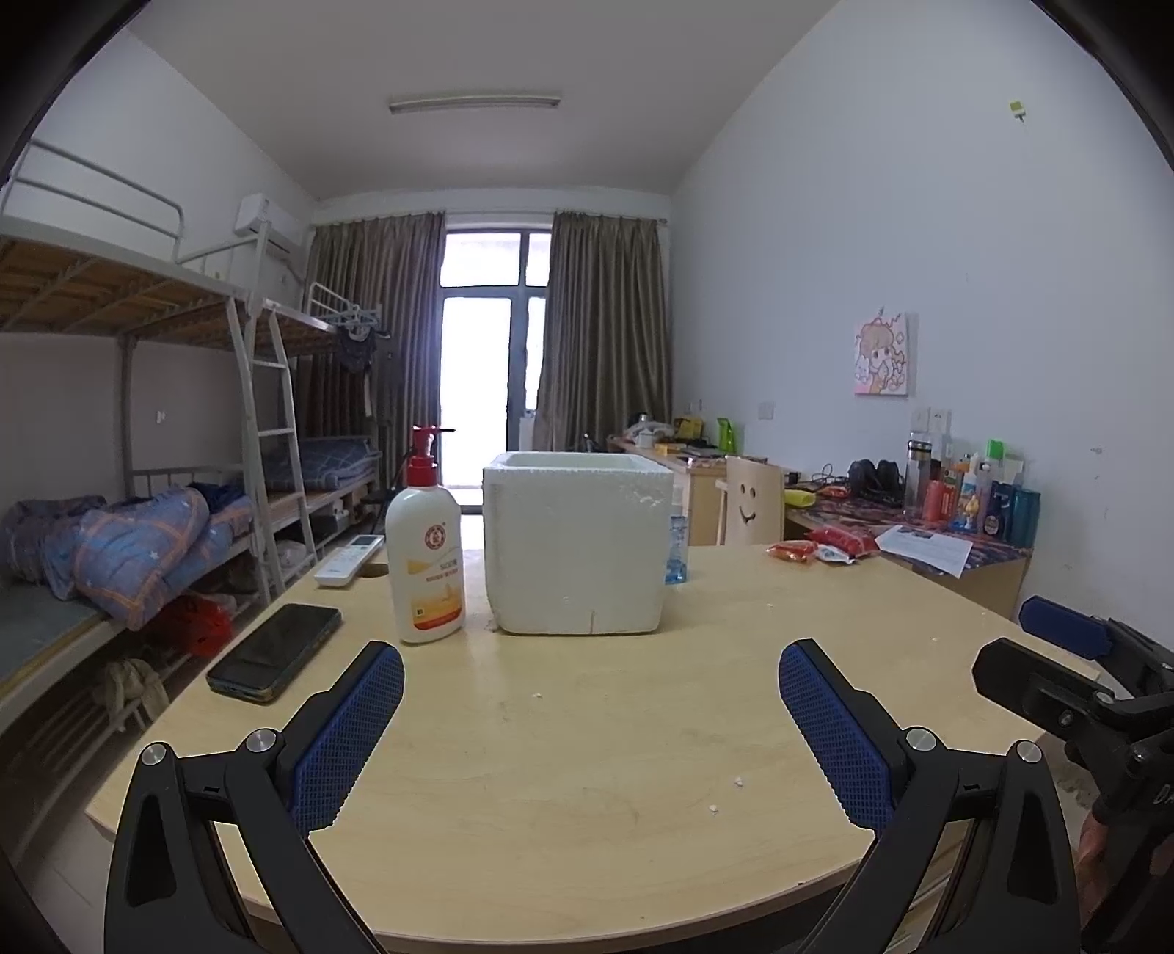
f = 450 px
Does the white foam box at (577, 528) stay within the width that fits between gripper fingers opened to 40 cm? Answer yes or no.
Yes.
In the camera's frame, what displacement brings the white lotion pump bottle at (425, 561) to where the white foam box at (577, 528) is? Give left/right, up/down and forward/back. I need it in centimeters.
13 cm to the right, 3 cm up, 2 cm forward.
